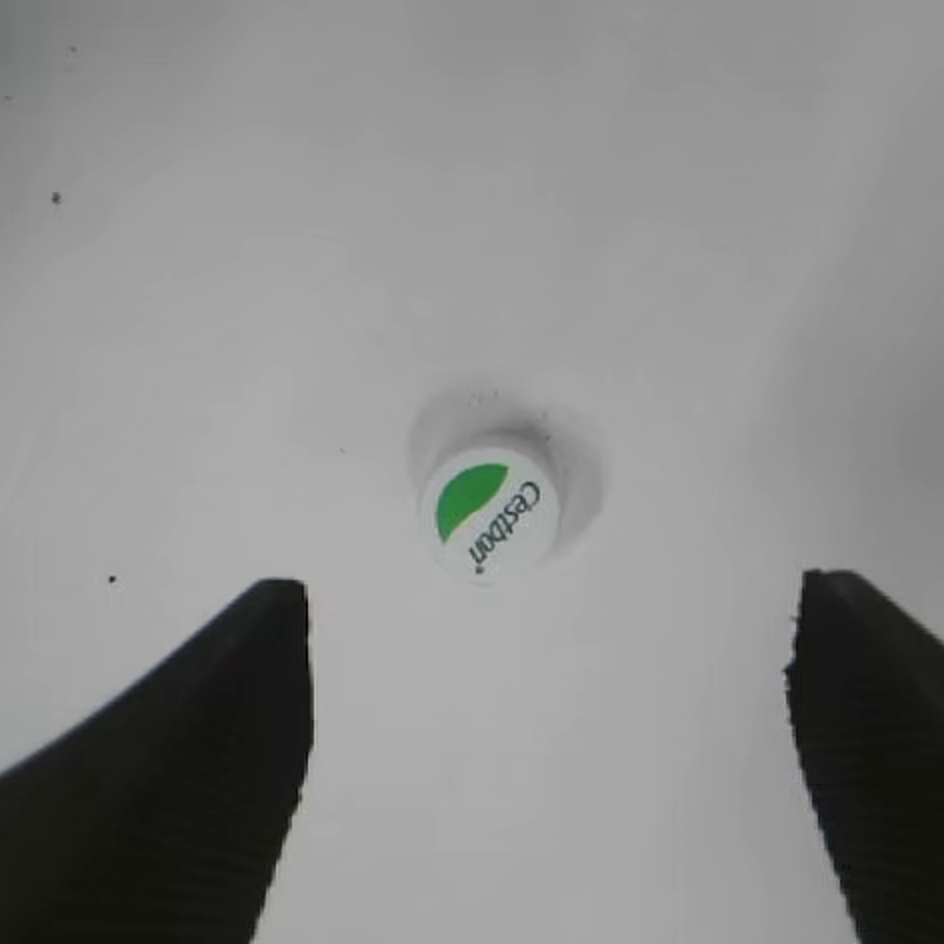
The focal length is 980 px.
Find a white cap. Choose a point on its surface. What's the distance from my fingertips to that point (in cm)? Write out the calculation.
Where the fingertips would meet: pixel (559, 649), depth ~ 12.1 cm
White cap: pixel (491, 499), depth ~ 20.5 cm
Ahead = object depth - fingertip depth = 20.5 - 12.1 = 8.4 cm
Right of the fingertips ~ -1.5 cm
Down from the fingertips ~ -1.4 cm
Straight-line distance = sqrt(ahead**2 + right**2 + down**2) = sqrt(8.4**2 + (-1.5)**2 + (-1.4)**2) = 8.6 cm
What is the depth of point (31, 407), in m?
0.209
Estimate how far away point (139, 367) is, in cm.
20.8
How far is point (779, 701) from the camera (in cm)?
23.1
